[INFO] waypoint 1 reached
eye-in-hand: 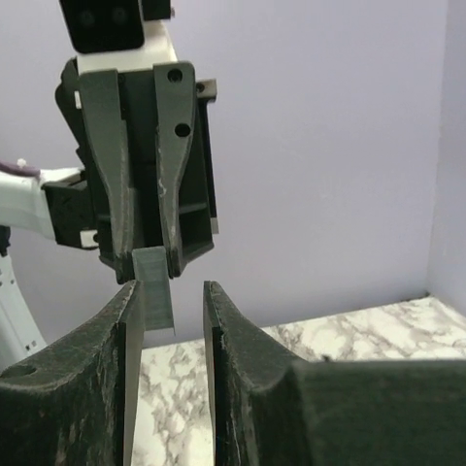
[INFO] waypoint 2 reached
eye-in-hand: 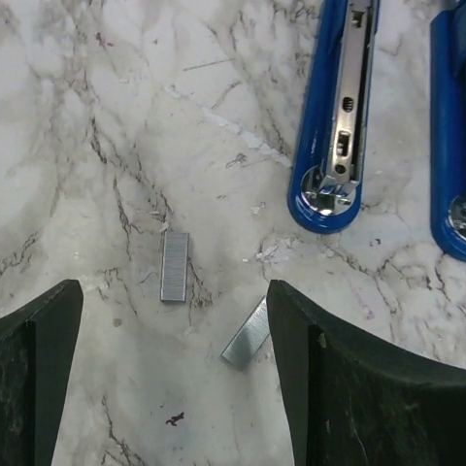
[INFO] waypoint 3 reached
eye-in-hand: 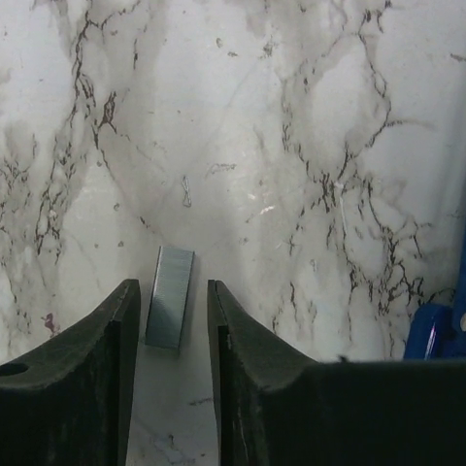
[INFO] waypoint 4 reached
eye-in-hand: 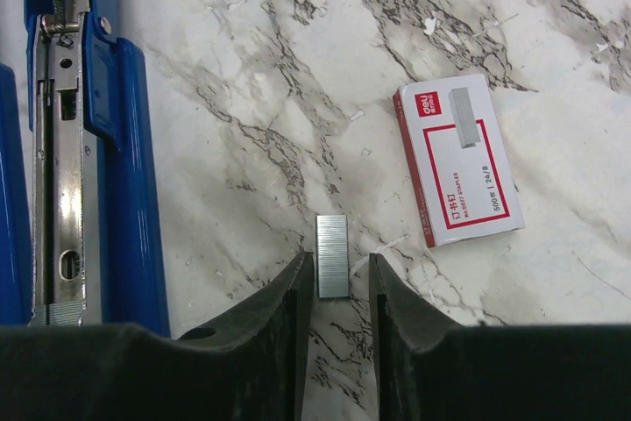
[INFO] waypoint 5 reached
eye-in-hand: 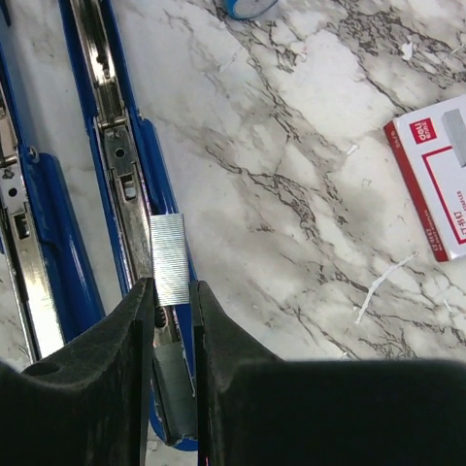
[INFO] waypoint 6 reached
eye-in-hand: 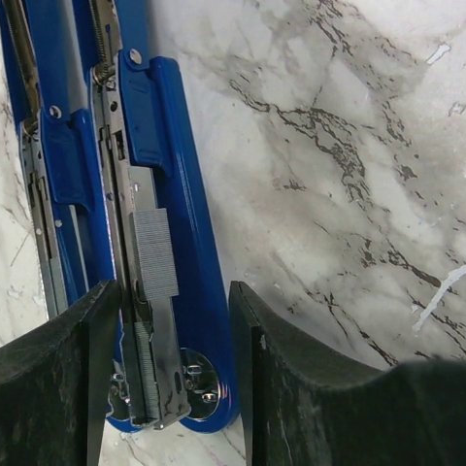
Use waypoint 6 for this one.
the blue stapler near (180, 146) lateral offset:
Right 0.1 centimeters
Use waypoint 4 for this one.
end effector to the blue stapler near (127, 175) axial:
2.2 centimeters
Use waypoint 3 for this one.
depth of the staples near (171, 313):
14.9 centimeters
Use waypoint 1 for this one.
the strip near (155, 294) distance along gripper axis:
0.5 centimeters
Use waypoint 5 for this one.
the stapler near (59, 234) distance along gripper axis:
4.4 centimeters
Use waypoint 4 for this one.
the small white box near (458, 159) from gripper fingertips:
6.3 centimeters
